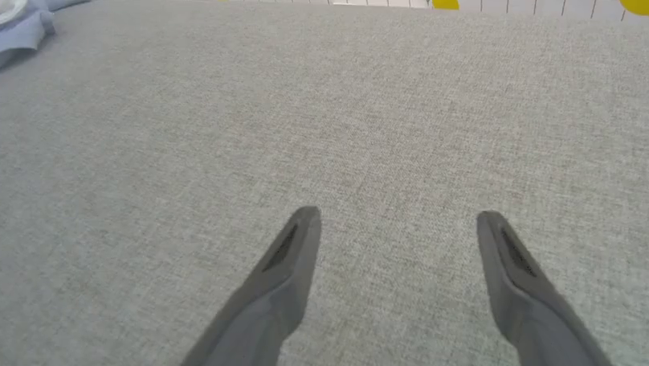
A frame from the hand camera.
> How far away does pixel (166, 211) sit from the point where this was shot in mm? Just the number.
169
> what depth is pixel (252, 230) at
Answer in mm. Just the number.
152
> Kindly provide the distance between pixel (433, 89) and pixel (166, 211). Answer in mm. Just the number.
132
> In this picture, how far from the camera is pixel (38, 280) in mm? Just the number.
160
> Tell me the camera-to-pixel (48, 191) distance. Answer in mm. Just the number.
197
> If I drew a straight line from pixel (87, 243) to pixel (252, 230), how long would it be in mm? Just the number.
67
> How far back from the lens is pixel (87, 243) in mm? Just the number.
167
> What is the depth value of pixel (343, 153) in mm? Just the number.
171
